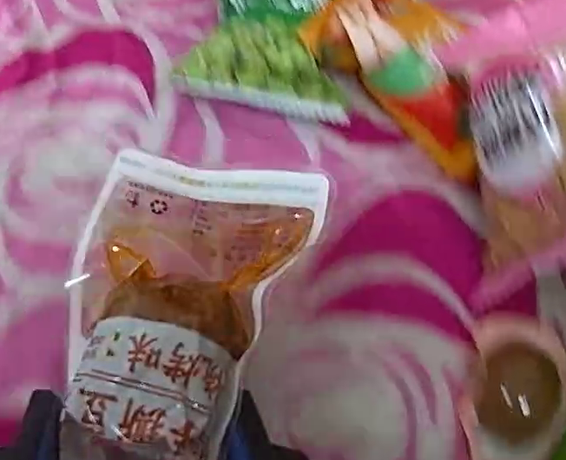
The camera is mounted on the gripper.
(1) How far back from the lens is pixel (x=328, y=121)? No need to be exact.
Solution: 18 centimetres or so.
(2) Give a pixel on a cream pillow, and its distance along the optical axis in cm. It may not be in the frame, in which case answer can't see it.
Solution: can't see it
